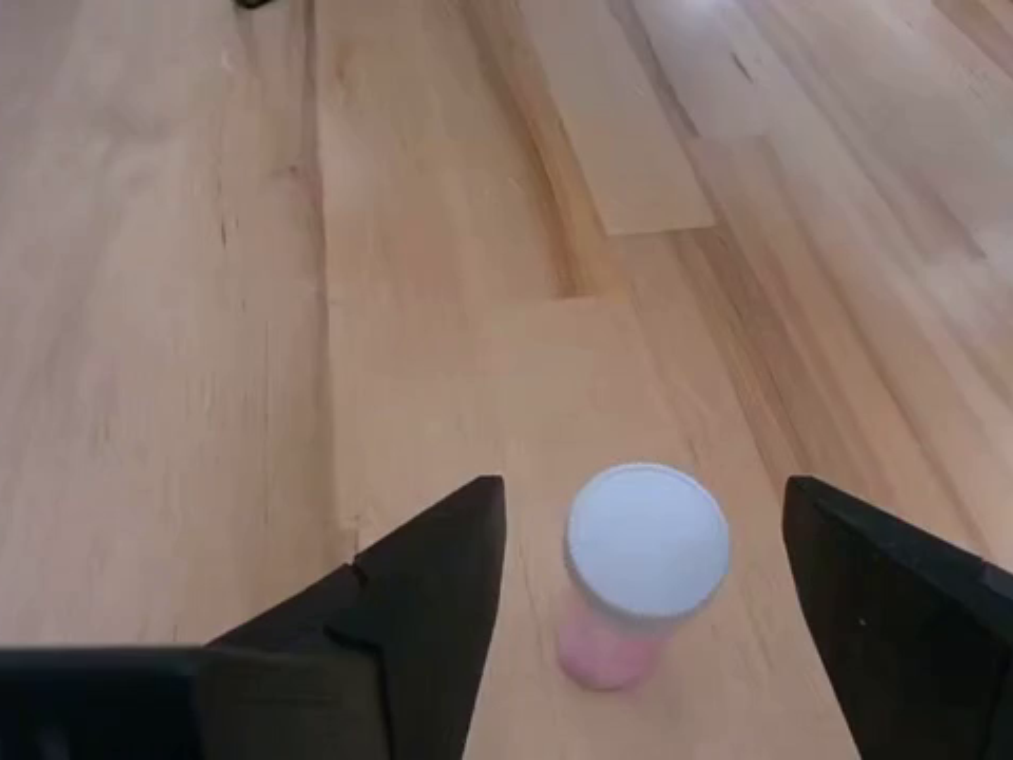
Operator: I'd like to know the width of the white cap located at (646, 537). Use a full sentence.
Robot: The breadth of the white cap located at (646, 537) is about 1 in.
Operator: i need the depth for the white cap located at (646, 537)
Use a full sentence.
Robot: The camera sees the white cap located at (646, 537) at a depth of 4 in.
